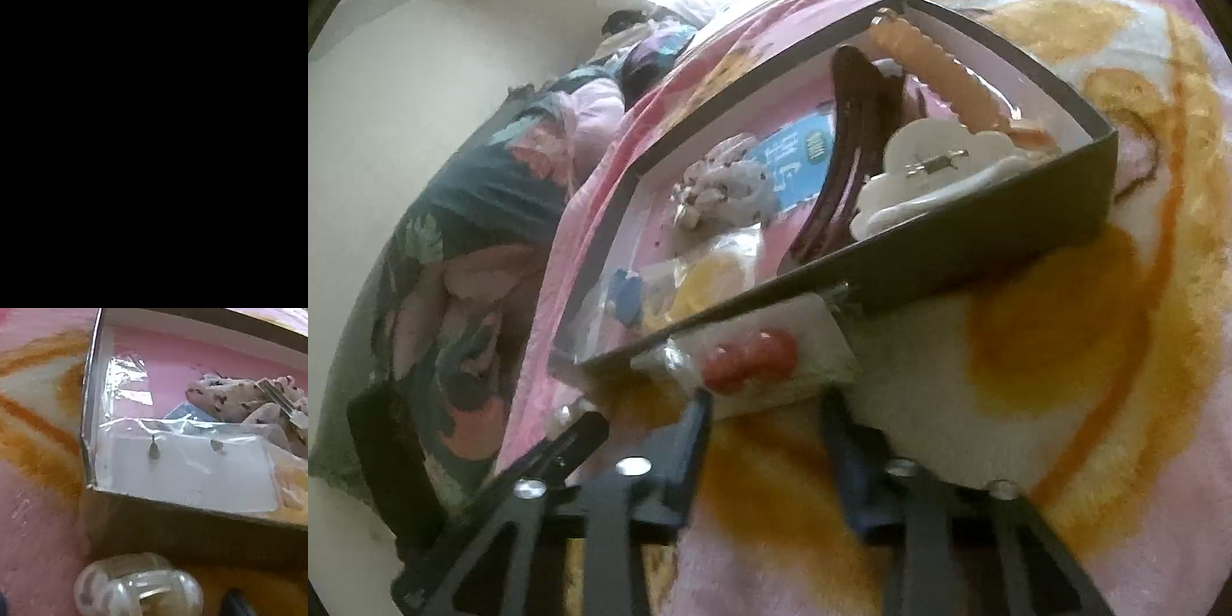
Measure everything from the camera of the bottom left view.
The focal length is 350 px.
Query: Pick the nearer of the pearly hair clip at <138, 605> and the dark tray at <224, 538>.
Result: pearly hair clip
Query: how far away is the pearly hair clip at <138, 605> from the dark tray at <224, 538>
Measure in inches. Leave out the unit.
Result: 1.8
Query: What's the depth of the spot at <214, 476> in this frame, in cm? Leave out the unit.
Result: 13.3
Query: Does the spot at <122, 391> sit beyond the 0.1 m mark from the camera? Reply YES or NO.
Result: YES.
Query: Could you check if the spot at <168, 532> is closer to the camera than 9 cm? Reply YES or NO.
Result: NO.
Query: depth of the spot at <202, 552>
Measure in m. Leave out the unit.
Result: 0.132
